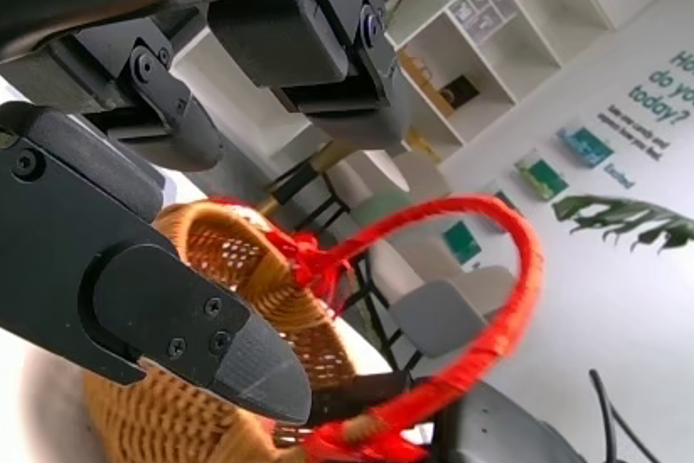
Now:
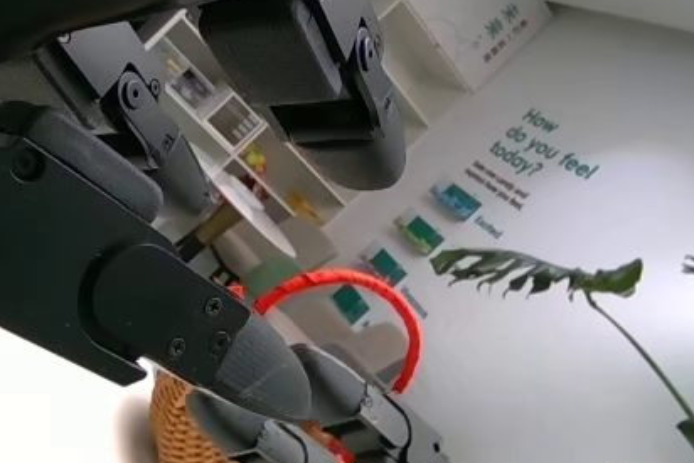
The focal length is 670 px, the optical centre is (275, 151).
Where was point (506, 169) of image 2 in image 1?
[645, 115]
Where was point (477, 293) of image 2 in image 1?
[602, 243]
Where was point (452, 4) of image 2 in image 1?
out of view
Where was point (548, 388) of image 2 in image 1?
[670, 348]
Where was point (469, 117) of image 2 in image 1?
[608, 57]
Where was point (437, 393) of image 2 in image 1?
[546, 341]
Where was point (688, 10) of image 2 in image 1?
out of view
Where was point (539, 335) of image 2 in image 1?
[666, 294]
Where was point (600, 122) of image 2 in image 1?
out of view
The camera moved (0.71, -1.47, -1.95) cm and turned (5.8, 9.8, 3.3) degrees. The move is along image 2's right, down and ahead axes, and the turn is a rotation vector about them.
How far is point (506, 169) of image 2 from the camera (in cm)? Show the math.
In image 1: (645, 115)
Lens distortion: small
With the camera's turn undone = (645, 115) rotated by (-5.8, -9.8, -3.3) degrees = (506, 167)
Parallax in y = 167 - 169 = -2 px, too small to triangulate
Depth ≈ 353.0 cm
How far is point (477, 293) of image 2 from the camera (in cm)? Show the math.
In image 1: (602, 243)
Lens distortion: small
With the camera's turn undone = (602, 243) rotated by (-5.8, -9.8, -3.3) degrees = (480, 290)
Parallax in x = 480 - 477 = 3 px, too small to triangulate
Depth ≈ 313.0 cm
